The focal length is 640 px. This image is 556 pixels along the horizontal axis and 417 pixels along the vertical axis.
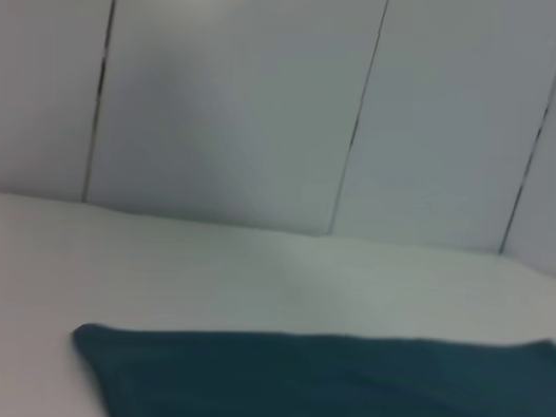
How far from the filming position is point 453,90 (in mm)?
1098

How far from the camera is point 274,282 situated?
0.764 m

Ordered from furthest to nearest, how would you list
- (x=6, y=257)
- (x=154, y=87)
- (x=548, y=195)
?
1. (x=548, y=195)
2. (x=154, y=87)
3. (x=6, y=257)

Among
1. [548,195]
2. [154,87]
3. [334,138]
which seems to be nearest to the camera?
[154,87]

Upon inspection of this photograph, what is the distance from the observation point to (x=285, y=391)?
500 millimetres

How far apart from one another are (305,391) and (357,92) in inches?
24.42

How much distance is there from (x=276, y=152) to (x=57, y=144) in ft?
1.054

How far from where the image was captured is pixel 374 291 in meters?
0.822

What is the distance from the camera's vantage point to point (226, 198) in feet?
3.230

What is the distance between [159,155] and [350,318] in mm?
390

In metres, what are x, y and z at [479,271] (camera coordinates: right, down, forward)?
(0.331, 0.104, 1.064)

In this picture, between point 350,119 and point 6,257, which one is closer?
point 6,257

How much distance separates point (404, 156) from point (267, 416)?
716mm

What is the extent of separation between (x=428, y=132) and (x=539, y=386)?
564 millimetres

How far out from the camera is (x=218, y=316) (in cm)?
62.3

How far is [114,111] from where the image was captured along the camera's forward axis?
887 mm

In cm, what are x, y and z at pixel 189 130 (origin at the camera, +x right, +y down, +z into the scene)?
(-12.8, -11.3, 93.3)

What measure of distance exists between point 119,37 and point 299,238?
395 mm

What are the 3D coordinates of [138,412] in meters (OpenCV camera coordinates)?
(-0.092, 0.135, 0.422)

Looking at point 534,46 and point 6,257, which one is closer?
point 6,257

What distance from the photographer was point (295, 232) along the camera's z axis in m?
1.045

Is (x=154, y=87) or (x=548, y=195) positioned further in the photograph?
(x=548, y=195)

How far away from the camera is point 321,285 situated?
2.612 feet
